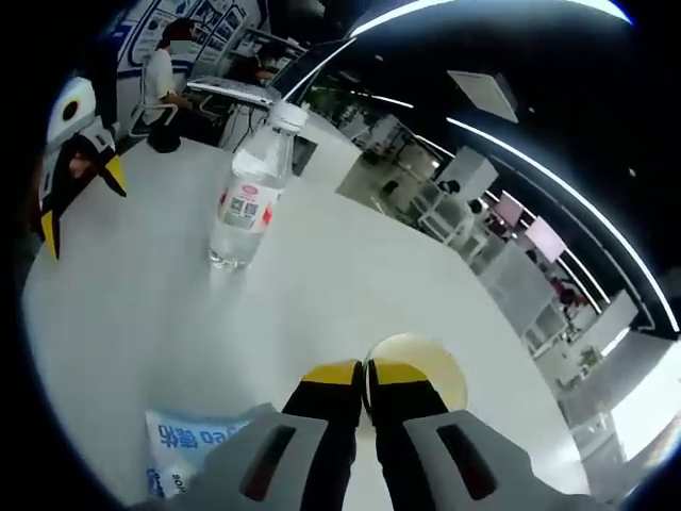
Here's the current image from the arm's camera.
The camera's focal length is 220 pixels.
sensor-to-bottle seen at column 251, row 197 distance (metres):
0.163
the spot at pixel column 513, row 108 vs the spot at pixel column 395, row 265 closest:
spot at pixel column 395, row 265
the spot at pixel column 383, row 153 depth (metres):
4.707
